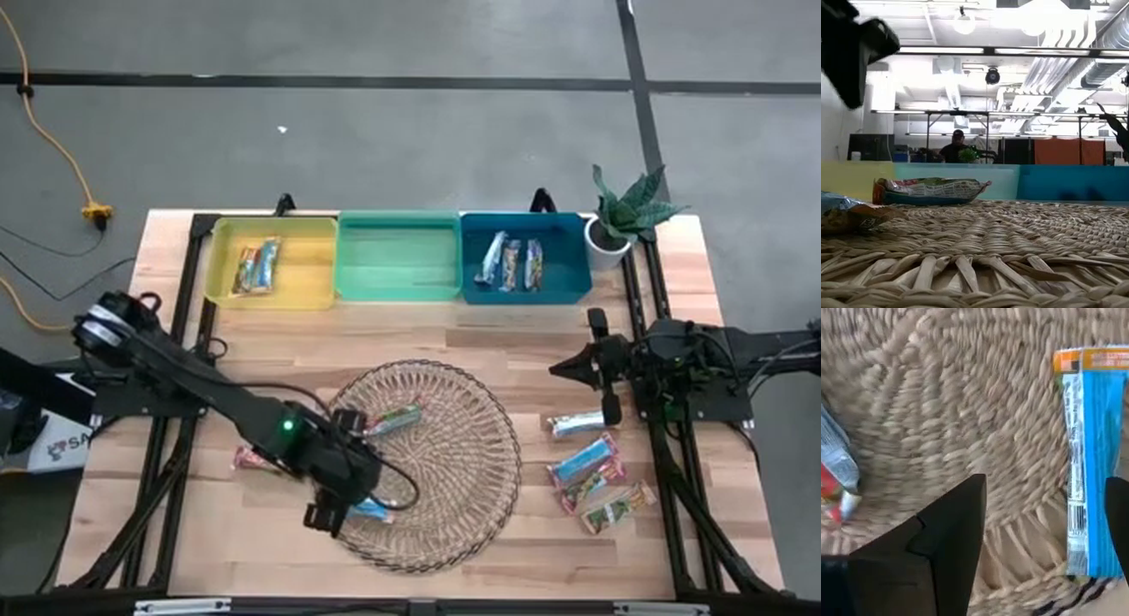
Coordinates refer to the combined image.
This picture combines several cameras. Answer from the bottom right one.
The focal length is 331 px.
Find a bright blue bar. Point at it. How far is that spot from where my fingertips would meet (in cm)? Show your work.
Where the fingertips would meet: pixel (1053, 493), depth ≈ 11.0 cm
Bright blue bar: pixel (1095, 453), depth ≈ 17.0 cm
Forward = object depth − fingertip depth = 17.0 − 11.0 = 6.0 cm
Right of the fingertips ≈ 2.7 cm
Down from the fingertips ≈ -1.0 cm
Distance = √(forward² + right² + down²) = √(6.0² + 2.7² + (-1.0)²) = 6.7 cm
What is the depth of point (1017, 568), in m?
0.189
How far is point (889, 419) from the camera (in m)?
0.186
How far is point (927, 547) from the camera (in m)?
0.061
